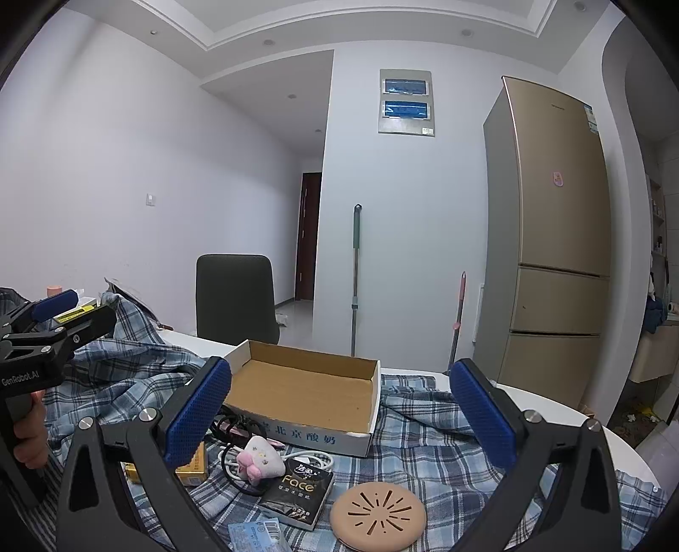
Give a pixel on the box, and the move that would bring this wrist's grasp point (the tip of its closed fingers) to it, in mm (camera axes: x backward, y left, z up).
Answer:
(306, 391), offset (-250, 50, -130)

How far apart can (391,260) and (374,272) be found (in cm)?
11.1

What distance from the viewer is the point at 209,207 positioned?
86.65 inches

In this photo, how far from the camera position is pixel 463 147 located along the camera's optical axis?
1213 millimetres

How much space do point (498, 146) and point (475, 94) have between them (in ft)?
1.81

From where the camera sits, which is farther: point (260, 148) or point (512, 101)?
point (260, 148)

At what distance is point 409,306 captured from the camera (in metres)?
1.40

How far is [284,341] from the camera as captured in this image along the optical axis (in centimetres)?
266.3

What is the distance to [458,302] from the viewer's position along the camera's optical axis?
4.354 ft

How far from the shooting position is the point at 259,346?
0.45m

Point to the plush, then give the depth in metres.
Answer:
[261,461], 0.185 metres

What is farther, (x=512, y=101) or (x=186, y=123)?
(x=186, y=123)

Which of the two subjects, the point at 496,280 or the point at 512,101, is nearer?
the point at 512,101

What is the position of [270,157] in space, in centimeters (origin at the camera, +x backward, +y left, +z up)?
(-316.4, 90.9, 171.2)

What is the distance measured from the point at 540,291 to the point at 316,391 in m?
0.90

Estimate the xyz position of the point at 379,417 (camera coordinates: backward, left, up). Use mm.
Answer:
(-328, -58, -187)

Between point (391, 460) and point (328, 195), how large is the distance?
1406 millimetres

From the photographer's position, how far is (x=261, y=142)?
2870 mm

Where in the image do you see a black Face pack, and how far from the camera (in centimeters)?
(299,488), 17.2 centimeters

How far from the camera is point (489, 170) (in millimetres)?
1145
